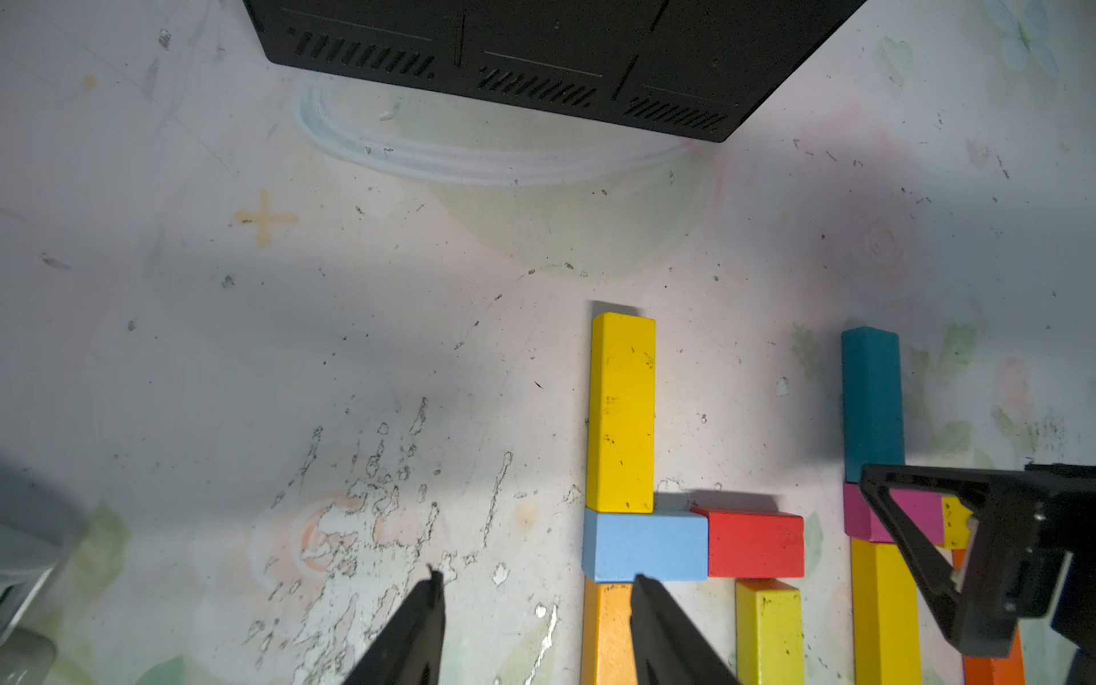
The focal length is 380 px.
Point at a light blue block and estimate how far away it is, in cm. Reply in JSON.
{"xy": [644, 547], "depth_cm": 18.0}
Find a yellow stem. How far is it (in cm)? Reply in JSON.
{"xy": [621, 416], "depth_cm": 18.6}
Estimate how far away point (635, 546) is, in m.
0.18
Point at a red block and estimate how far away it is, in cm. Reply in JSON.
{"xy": [752, 542], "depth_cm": 19.6}
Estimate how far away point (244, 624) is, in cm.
14.9
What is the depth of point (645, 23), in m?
0.17
